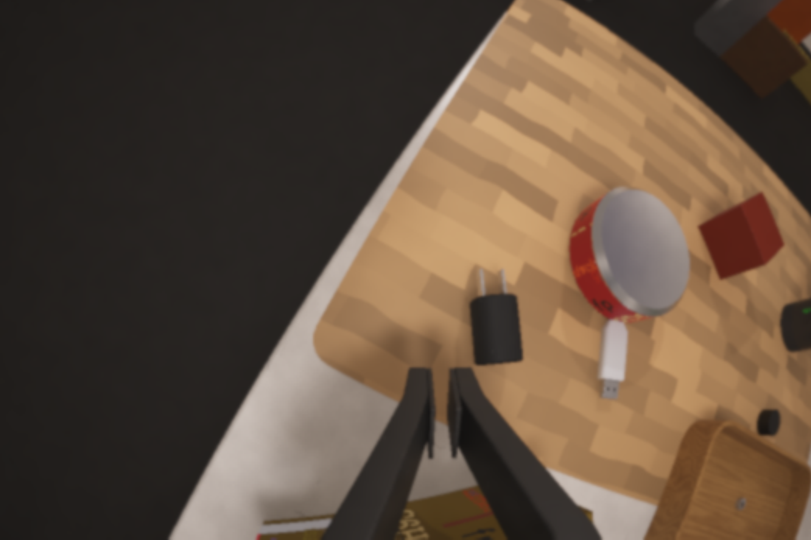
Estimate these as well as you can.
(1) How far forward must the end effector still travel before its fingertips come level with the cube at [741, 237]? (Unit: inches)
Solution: Around 4.1 in.
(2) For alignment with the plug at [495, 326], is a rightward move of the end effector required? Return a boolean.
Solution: True
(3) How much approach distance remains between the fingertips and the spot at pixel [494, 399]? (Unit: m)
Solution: Around 0.049 m.
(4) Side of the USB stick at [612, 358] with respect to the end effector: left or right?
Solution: Right.
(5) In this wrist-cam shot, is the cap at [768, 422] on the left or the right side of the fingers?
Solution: Right.
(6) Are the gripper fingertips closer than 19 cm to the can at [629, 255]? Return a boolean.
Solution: True
